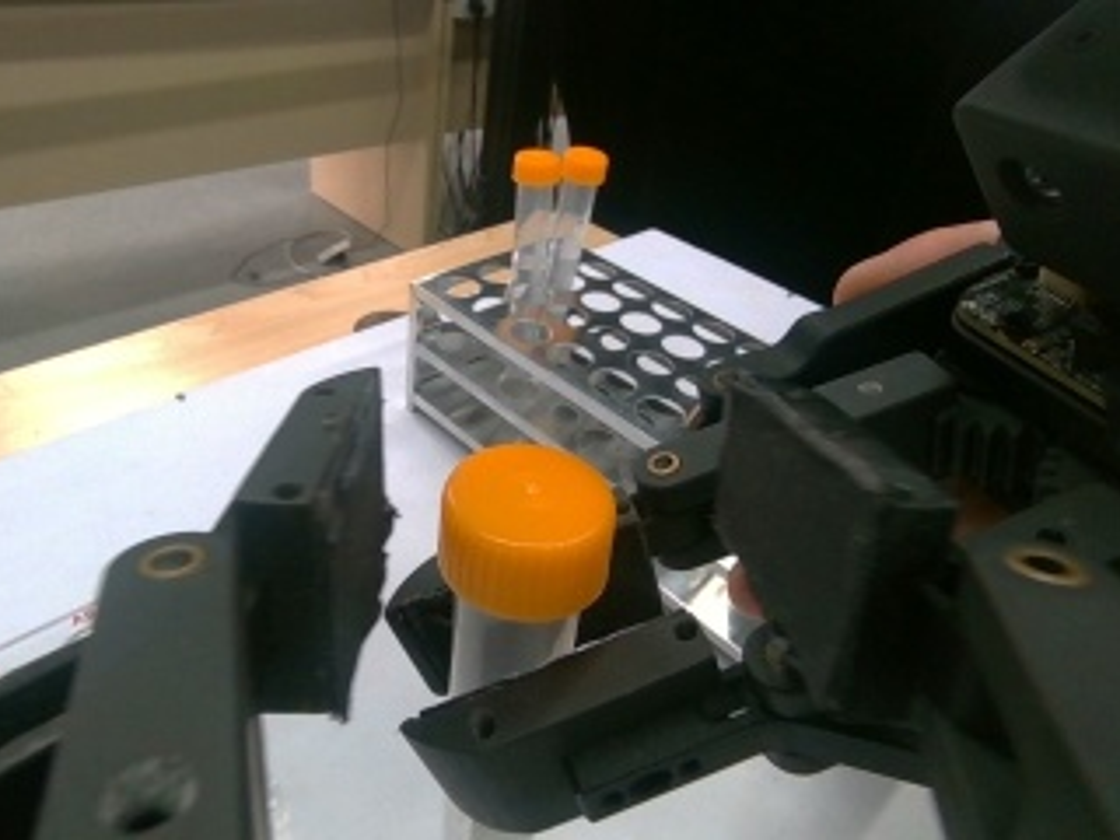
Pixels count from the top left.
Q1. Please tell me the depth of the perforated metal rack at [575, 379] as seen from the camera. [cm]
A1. 29.8

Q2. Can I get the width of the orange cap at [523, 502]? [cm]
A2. 1.9

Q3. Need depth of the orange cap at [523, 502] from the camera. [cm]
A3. 8.9

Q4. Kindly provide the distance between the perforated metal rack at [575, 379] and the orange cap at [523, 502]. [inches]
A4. 8.4

